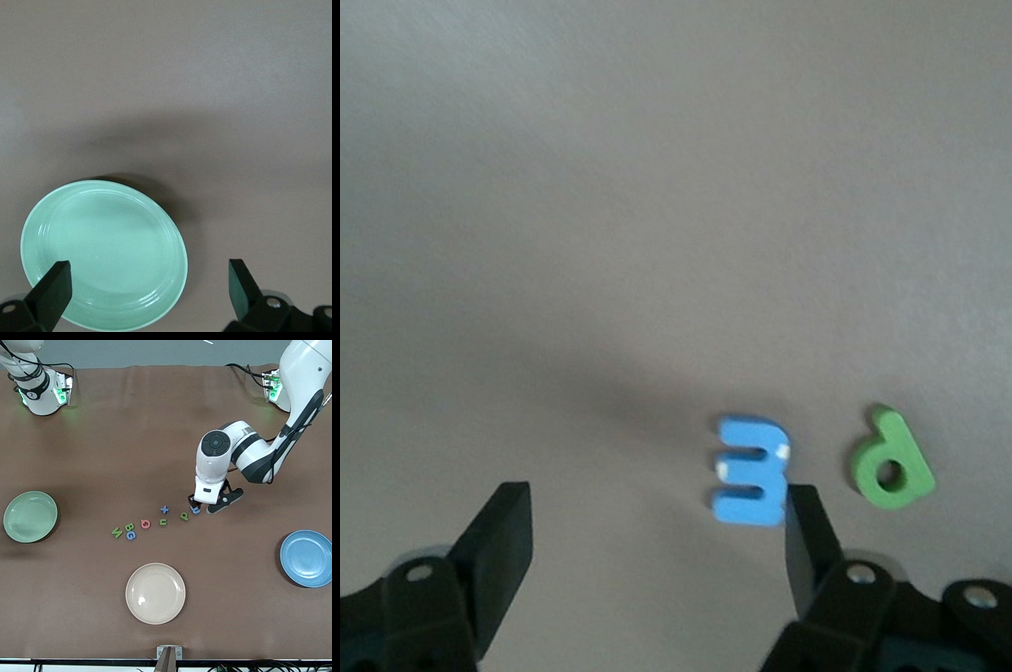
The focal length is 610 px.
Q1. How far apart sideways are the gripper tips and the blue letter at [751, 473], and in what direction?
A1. Right by 2.9cm

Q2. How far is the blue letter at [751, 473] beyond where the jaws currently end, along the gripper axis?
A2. 4.5cm

